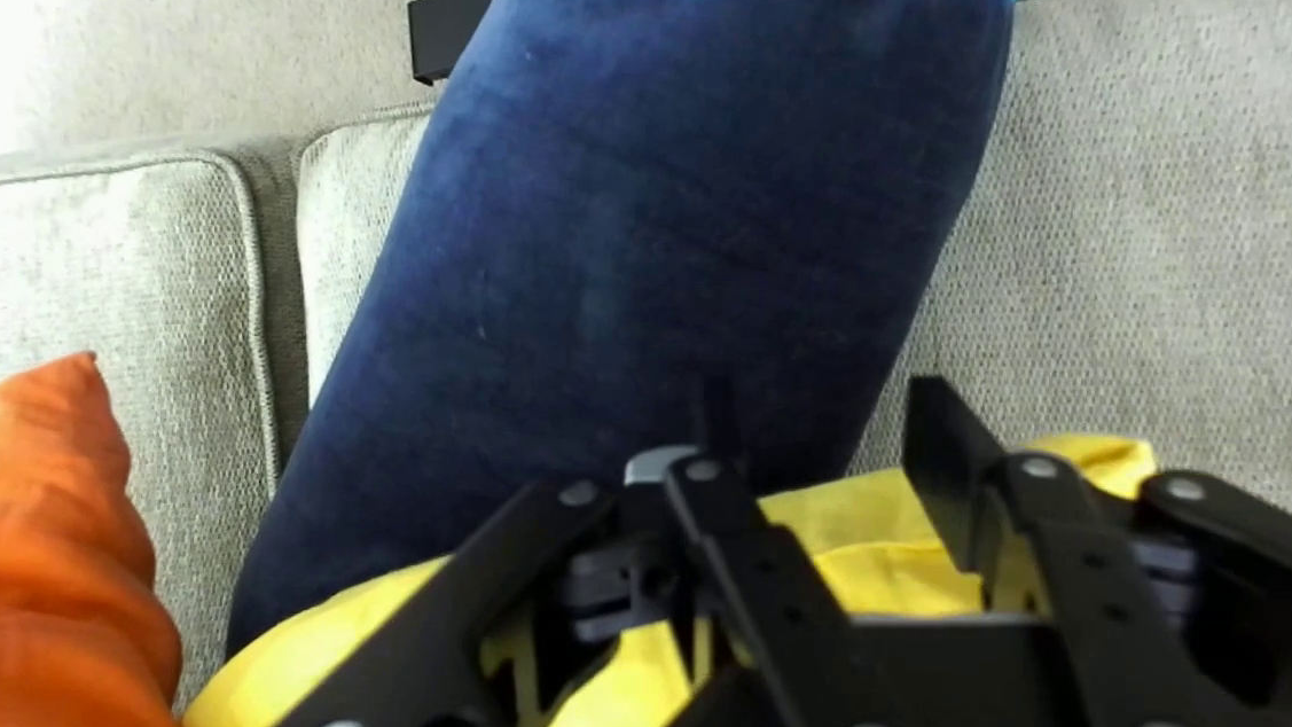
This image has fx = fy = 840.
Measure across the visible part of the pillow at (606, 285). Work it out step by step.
Actual size ≈ 16.5 cm
Endpoints: (401, 199), (877, 399)
Size in pixels = √((877 − 401)² + (399 − 199)²) = 516 px
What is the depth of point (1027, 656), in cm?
9.0
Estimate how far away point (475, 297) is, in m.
0.248
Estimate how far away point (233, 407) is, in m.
0.462
